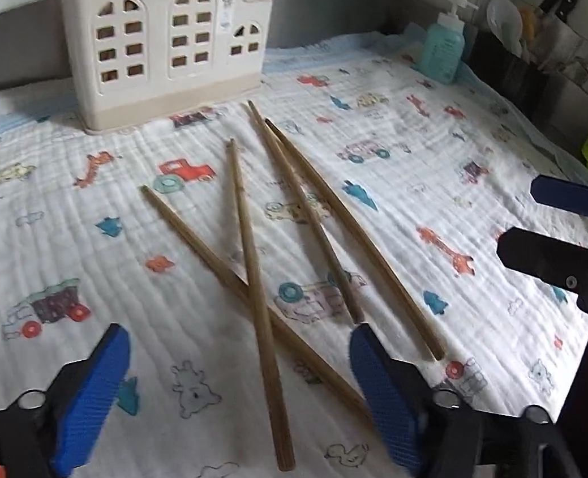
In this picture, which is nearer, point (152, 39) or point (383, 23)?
point (152, 39)

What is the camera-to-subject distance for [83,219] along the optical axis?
0.636 feet

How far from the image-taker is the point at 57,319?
148 mm

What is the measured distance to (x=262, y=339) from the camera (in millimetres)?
161

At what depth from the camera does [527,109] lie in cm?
48.3

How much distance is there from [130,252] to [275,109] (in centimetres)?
21.2

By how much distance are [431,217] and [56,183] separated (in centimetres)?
28.7

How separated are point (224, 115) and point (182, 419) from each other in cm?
25.4

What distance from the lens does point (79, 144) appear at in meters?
0.242

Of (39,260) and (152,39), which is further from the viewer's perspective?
(152,39)

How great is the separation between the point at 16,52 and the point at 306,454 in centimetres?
42.6

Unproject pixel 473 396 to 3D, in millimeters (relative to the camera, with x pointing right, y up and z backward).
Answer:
(107, -88, -167)

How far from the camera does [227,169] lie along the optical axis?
0.823ft

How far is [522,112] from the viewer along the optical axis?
1.600 ft

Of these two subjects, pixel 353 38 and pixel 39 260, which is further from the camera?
pixel 353 38

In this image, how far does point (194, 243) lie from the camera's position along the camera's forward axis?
0.199m

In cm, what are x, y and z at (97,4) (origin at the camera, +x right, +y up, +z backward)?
(-13.3, 17.0, -17.8)
